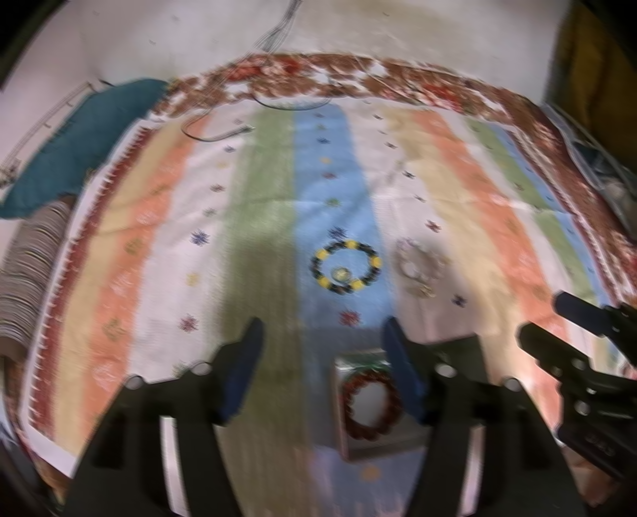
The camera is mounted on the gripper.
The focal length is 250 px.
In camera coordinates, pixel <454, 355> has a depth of 18.2 centimetres.
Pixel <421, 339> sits 25.1 centimetres from the camera.
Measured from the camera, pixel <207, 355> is 22.5 centimetres away.
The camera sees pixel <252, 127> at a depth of 46.3 centimetres.
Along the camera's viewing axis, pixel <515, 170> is 45.9 centimetres out.
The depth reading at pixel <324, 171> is 38.8 centimetres.
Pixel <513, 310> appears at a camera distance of 26.3 centimetres.
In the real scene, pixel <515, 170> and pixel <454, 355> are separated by 57.7 centimetres, point to point.
